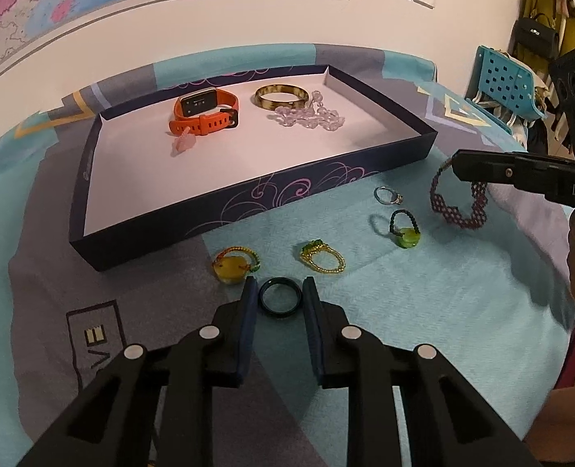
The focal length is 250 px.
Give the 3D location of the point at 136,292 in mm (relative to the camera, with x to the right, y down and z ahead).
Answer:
(-84, 34, 120)

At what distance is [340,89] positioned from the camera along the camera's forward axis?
28.4 cm

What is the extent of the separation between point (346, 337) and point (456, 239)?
0.14 meters

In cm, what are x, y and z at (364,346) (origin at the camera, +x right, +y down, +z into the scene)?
(2.5, 3.6, 7.3)

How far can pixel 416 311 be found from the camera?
0.415 feet

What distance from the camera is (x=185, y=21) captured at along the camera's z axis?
22.6cm

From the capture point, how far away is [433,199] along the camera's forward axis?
0.540 ft

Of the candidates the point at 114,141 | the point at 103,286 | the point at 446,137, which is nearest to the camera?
the point at 103,286

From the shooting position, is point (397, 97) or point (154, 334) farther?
point (397, 97)

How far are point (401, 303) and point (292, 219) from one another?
8.5 centimetres

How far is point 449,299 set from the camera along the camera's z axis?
0.428 feet

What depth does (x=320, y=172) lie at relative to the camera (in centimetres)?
15.6

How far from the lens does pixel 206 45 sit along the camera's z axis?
0.27m

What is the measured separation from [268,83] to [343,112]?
0.10 meters

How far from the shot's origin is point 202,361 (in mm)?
65

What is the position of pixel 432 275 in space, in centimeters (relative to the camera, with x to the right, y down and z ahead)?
(9.3, 2.8, 14.0)

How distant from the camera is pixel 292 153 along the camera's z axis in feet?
0.65

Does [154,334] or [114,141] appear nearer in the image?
[154,334]

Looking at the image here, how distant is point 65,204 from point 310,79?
317 millimetres

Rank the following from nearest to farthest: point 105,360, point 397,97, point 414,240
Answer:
point 105,360 < point 414,240 < point 397,97

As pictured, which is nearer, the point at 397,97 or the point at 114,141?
the point at 114,141

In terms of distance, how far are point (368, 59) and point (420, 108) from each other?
0.18 m

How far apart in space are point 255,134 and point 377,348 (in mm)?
196
